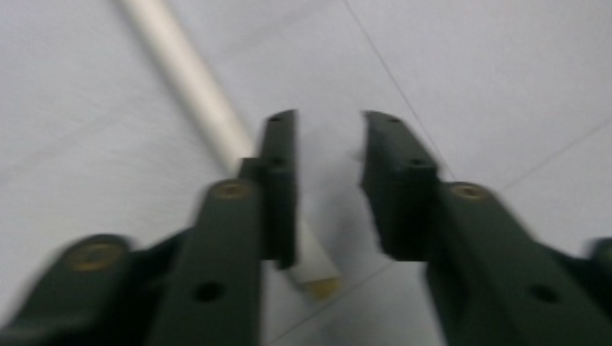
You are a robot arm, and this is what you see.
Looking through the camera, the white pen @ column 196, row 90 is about 12 cm away.
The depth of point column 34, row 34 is 12 cm.
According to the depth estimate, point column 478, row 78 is 13 cm from the camera.
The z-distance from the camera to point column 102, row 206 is 12 cm.
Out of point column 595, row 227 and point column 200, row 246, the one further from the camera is point column 595, row 227.
